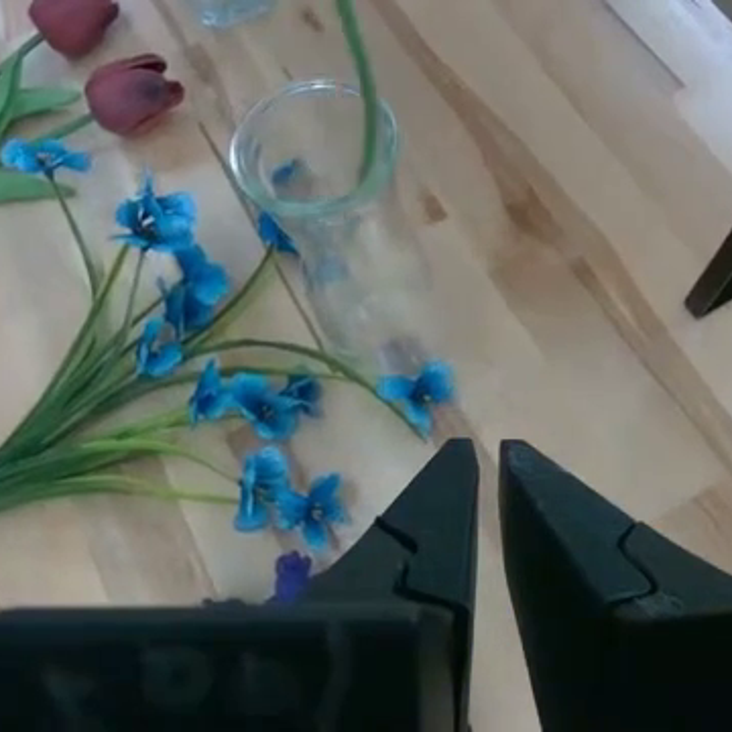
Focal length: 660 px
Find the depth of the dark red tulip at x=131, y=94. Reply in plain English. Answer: Somewhere near 33.1 centimetres.
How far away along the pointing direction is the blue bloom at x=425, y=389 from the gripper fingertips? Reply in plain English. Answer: Around 17.0 centimetres forward.
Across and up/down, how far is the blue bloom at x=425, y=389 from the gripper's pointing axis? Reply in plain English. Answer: The gripper should go 1.6 centimetres to the left and 5.8 centimetres down.
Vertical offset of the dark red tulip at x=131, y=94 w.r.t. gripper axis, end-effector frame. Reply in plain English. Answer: Jog 6.4 centimetres up.
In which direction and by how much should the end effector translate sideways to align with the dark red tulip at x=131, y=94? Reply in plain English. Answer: Just about 16.6 centimetres to the left.
